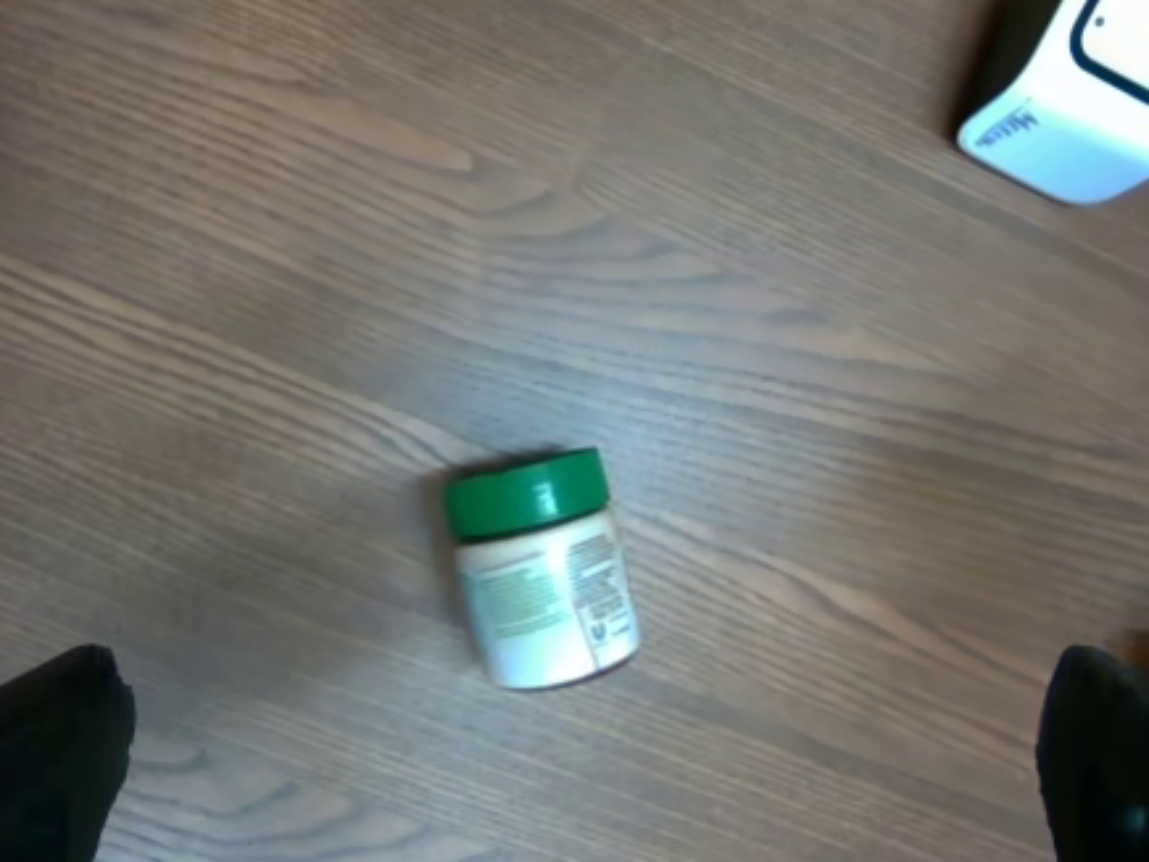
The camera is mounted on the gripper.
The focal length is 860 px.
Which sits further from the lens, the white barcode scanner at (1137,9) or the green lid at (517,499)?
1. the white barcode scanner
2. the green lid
1. the white barcode scanner
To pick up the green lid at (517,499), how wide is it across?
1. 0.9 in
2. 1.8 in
1. 0.9 in
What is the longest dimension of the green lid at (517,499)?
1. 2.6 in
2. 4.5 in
1. 2.6 in
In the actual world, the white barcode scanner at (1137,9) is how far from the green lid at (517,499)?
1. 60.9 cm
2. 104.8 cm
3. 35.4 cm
3. 35.4 cm
